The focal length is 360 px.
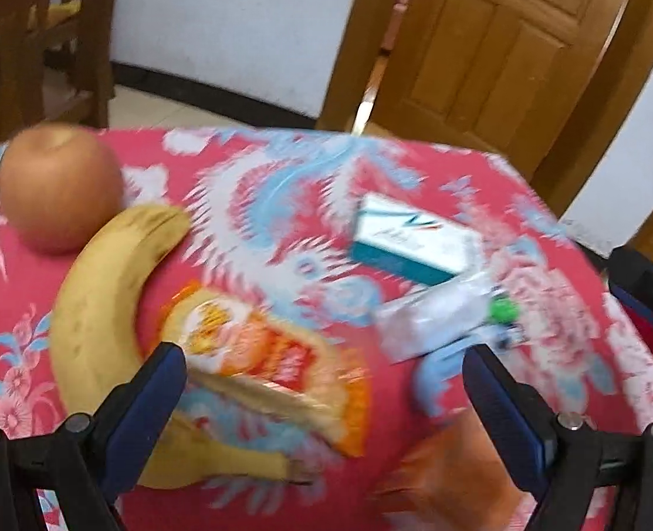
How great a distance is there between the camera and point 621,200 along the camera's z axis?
1.03 metres

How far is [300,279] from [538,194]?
1.38 m

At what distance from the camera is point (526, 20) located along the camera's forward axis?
3.200ft

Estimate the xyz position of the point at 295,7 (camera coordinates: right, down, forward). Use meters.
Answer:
(-0.103, -0.855, 0.974)

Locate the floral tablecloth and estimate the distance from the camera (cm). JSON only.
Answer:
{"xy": [238, 521], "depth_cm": 11.2}

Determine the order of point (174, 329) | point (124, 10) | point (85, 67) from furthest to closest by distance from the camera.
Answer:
point (124, 10) → point (85, 67) → point (174, 329)

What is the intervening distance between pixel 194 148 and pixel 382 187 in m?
0.15

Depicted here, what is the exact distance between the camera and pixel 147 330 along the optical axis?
15.5 cm

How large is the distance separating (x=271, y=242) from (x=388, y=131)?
1556 mm

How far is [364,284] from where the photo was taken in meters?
0.21

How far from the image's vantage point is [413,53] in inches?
52.16

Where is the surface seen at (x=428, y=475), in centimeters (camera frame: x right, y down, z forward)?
(3.6, 7.6, 11.0)

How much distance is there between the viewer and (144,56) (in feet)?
4.03

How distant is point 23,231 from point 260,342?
0.14 m

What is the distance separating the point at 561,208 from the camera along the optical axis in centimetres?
114.5

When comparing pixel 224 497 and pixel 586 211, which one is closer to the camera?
pixel 224 497

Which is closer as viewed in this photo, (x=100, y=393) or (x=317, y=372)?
(x=100, y=393)

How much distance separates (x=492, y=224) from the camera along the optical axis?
0.961ft
